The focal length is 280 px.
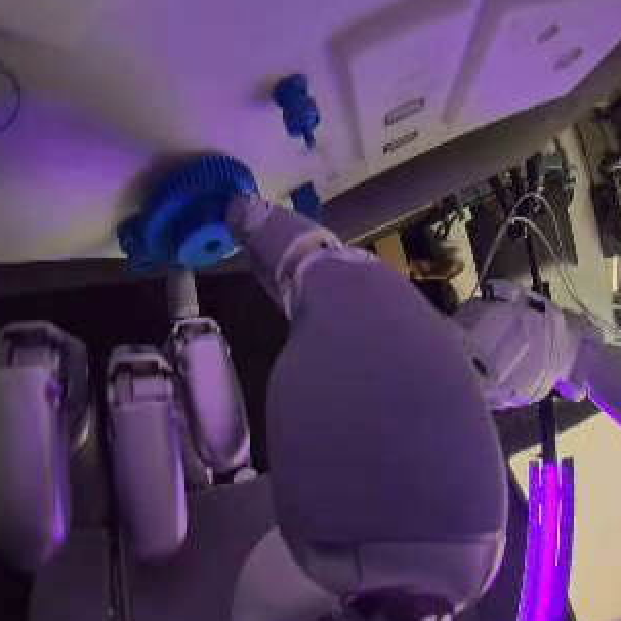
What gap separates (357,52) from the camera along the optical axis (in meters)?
0.082

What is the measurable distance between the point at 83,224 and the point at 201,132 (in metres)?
0.070

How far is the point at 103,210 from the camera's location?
3.99 inches

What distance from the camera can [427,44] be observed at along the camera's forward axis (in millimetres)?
86

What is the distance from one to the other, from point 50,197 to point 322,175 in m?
0.169

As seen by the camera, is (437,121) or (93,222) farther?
(437,121)

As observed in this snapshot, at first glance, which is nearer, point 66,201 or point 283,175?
point 66,201

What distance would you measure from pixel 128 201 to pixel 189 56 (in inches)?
2.85

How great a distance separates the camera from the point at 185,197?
11.0cm

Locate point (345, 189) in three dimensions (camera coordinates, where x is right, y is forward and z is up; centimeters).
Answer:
(3.4, 25.0, 8.9)

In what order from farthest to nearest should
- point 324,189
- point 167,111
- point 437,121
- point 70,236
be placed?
point 324,189
point 437,121
point 70,236
point 167,111

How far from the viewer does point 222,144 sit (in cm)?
10.9

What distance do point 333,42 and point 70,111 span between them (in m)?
0.086

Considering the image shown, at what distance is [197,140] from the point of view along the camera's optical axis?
99mm

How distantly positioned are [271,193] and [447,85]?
0.125m

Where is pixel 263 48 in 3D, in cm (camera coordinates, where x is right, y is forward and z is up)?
(-1.2, 7.2, 6.6)

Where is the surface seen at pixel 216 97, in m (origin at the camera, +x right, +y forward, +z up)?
(-0.031, 0.082, 0.060)

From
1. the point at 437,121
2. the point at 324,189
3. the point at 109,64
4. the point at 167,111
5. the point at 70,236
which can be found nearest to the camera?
the point at 109,64

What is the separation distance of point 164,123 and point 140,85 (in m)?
0.021

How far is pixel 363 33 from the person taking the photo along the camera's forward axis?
7.8cm

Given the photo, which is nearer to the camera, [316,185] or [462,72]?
[462,72]

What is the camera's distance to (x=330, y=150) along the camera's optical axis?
162mm

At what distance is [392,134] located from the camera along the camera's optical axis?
0.156 m
